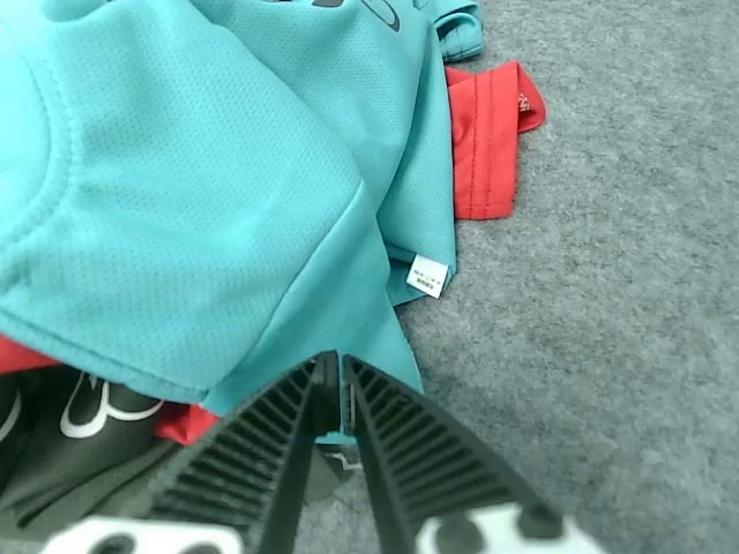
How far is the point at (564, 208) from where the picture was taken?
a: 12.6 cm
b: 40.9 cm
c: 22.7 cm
c: 22.7 cm
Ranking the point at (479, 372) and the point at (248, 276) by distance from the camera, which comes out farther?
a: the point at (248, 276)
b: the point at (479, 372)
b: the point at (479, 372)
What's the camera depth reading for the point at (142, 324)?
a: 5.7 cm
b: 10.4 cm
b: 10.4 cm
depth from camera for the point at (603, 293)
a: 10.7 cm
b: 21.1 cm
b: 21.1 cm
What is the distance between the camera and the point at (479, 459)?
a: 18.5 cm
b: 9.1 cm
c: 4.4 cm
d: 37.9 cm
b: 9.1 cm
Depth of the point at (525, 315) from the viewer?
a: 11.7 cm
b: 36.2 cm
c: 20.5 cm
c: 20.5 cm
